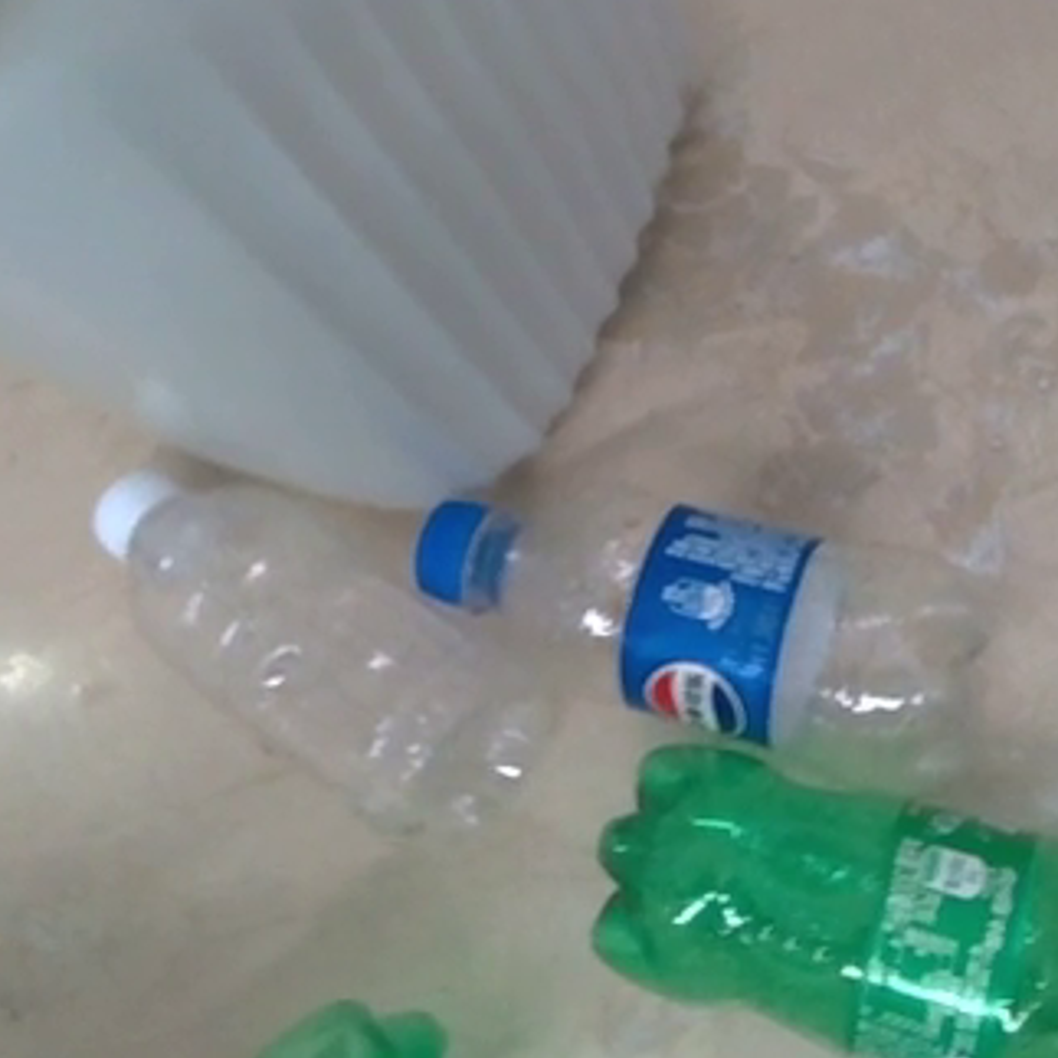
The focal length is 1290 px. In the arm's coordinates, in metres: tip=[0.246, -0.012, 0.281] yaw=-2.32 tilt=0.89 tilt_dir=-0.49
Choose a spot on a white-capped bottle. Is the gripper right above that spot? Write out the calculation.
White-capped bottle: pixel (266, 591)
Going straight down, the gripper lands at: (912, 967)
Gap right in the image: about -0.184 m
Gap up in the image: about 0.106 m
Image right, in the arm's axes = (cos(yaw), sin(yaw)) = (cos(-2.32), sin(-2.32)) = (-0.681, -0.732)
Image up, in the arm's axes = (-sin(yaw), cos(yaw)) = (0.732, -0.681)
Move = gap right * image right + gap up * image up = -0.184 * (-0.681, -0.732) + 0.106 * (0.732, -0.681) = (0.203, 0.063) m
New position = tip + move = (0.246, -0.012) + (0.203, 0.063) = (0.449, 0.051) m
Length of the move = sqrt(0.203^2 + 0.063^2) = 0.213 m
Lined up (within 0.02 m)? 0.213 >= 0.02, so no
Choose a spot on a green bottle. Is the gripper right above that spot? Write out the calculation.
Green bottle: pixel (958, 951)
Going straight down, the gripper lands at: (912, 967)
Gap right in the image: about 0.009 m
Gap up in the image: about 0.003 m
Image right, in the arm's axes = (cos(yaw), sin(yaw)) = (cos(-2.32), sin(-2.32)) = (-0.681, -0.732)
Image up, in the arm's axes = (-sin(yaw), cos(yaw)) = (0.732, -0.681)
Move = gap right * image right + gap up * image up = 0.009 * (-0.681, -0.732) + 0.003 * (0.732, -0.681) = (-0.004, -0.009) m
New position = tip + move = (0.246, -0.012) + (-0.004, -0.009) = (0.242, -0.021) m
Length of the move = sqrt((-0.004)^2 + (-0.009)^2) = 0.010 m
Lined up (within 0.02 m)? 0.010 < 0.02, so yes
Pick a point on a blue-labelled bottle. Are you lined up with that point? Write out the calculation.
Blue-labelled bottle: pixel (748, 630)
Going straight down, the gripper lands at: (912, 967)
Gap right in the image: about -0.034 m
Gap up in the image: about 0.078 m
Image right, in the arm's axes = (cos(yaw), sin(yaw)) = (cos(-2.32), sin(-2.32)) = (-0.681, -0.732)
Image up, in the arm's axes = (-sin(yaw), cos(yaw)) = (0.732, -0.681)
Move = gap right * image right + gap up * image up = -0.034 * (-0.681, -0.732) + 0.078 * (0.732, -0.681) = (0.080, -0.028) m
New position = tip + move = (0.246, -0.012) + (0.080, -0.028) = (0.326, -0.040) m
Length of the move = sqrt(0.080^2 + (-0.028)^2) = 0.085 m
Lined up (within 0.02 m)? 0.085 >= 0.02, so no
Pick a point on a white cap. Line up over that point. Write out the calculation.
White cap: pixel (142, 489)
Going straight down, the gripper lands at: (912, 967)
Gap right in the image: about -0.230 m
Gap up in the image: about 0.143 m
Image right, in the arm's axes = (cos(yaw), sin(yaw)) = (cos(-2.32), sin(-2.32)) = (-0.681, -0.732)
Image up, in the arm's axes = (-sin(yaw), cos(yaw)) = (0.732, -0.681)
Move = gap right * image right + gap up * image up = -0.230 * (-0.681, -0.732) + 0.143 * (0.732, -0.681) = (0.261, 0.071) m
New position = tip + move = (0.246, -0.012) + (0.261, 0.071) = (0.507, 0.059) m
Length of the move = sqrt(0.261^2 + 0.071^2) = 0.270 m
Already lined up (within 0.02 m)? 0.270 >= 0.02, so no
